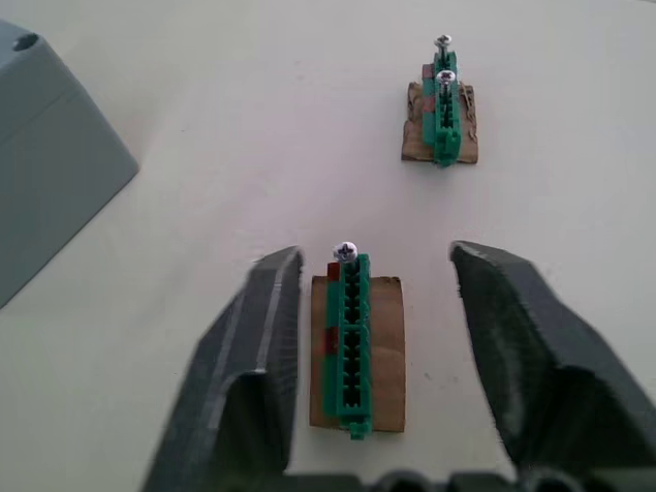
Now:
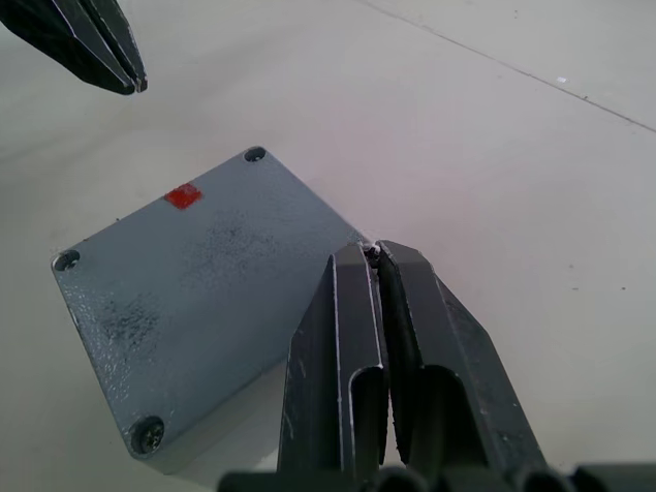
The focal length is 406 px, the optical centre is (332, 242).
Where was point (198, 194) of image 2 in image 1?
out of view
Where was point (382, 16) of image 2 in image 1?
out of view
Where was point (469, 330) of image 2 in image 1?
on the gripper
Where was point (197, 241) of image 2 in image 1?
out of view
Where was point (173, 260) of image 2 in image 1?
out of view
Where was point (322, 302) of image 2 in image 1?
on the gripper
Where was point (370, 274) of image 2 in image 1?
on the gripper
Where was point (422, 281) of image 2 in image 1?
on the gripper
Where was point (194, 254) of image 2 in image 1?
out of view
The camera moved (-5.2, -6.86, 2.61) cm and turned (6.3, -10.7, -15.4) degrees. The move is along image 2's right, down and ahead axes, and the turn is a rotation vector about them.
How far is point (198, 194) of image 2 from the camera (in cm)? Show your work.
Same point in image 1: out of view, so can't triangulate
Estimated depth ≈ 13.4 cm
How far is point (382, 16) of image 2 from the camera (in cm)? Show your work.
Same point in image 1: out of view, so can't triangulate
Estimated depth ≈ 32.9 cm
